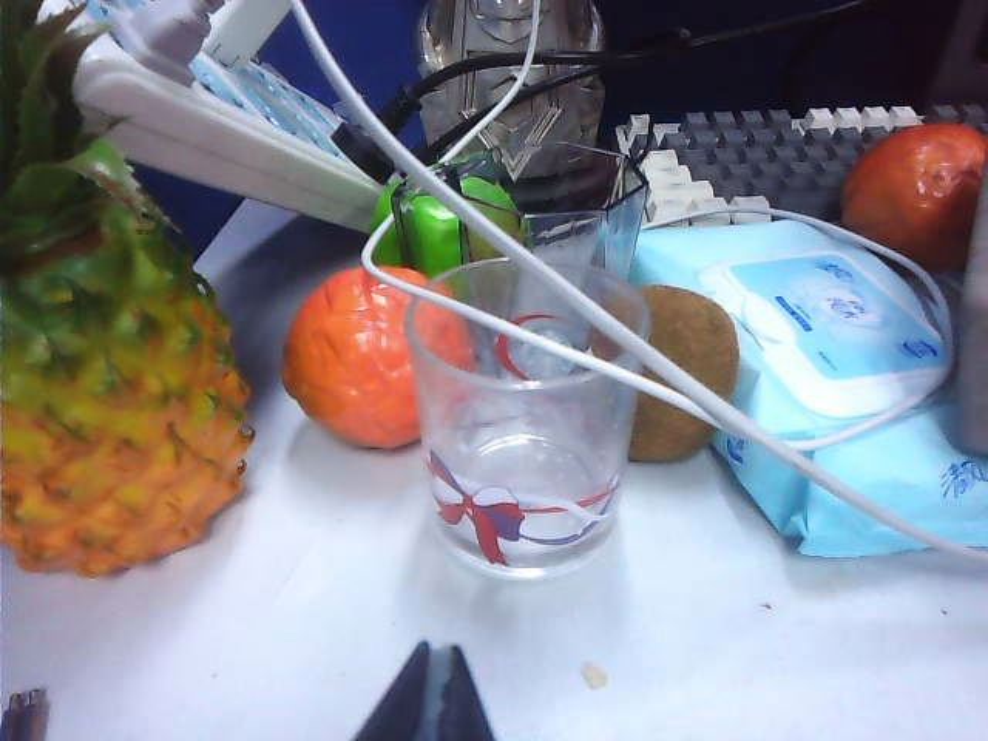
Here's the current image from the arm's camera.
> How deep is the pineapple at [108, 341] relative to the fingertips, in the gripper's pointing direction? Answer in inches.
~4.7 in
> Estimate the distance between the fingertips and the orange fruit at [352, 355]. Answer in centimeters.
~18.0 cm
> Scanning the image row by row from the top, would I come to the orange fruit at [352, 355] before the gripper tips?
yes
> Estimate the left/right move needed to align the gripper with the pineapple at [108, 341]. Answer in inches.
left by 4.3 in
